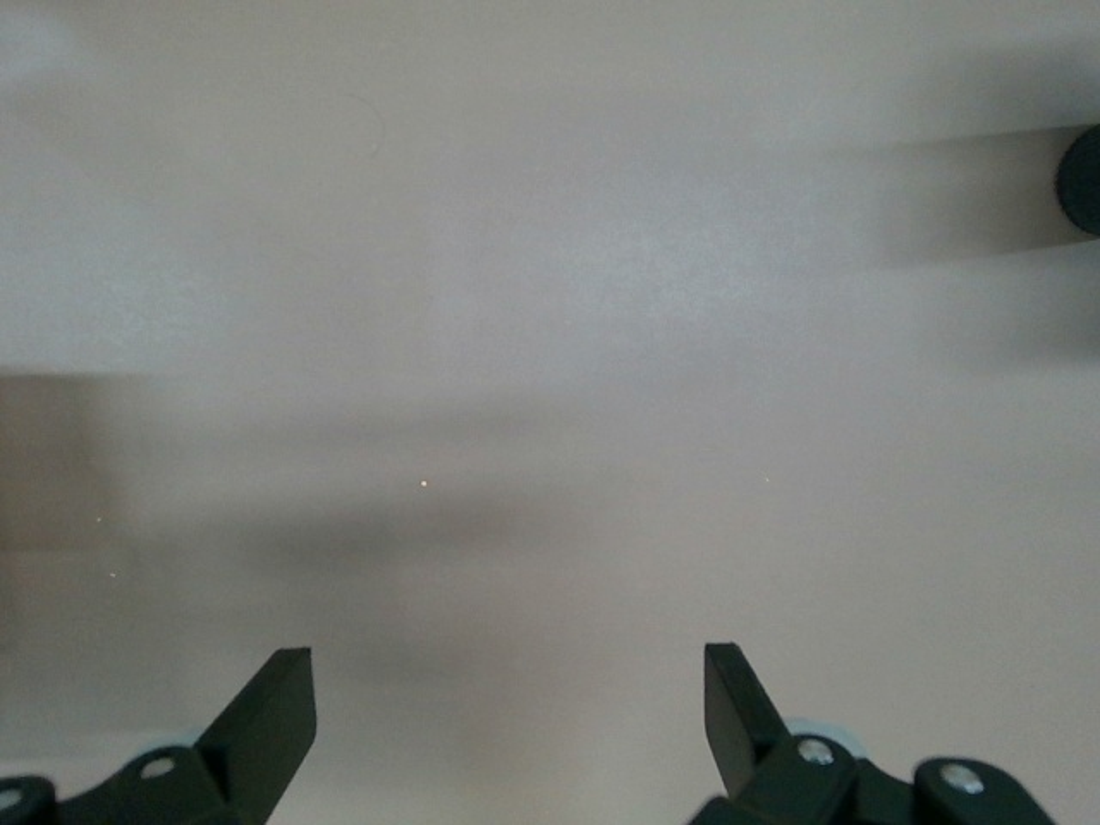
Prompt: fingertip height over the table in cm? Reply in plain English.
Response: I'd estimate 43.6 cm.

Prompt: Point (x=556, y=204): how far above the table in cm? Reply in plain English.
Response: It's 0.0 cm up.

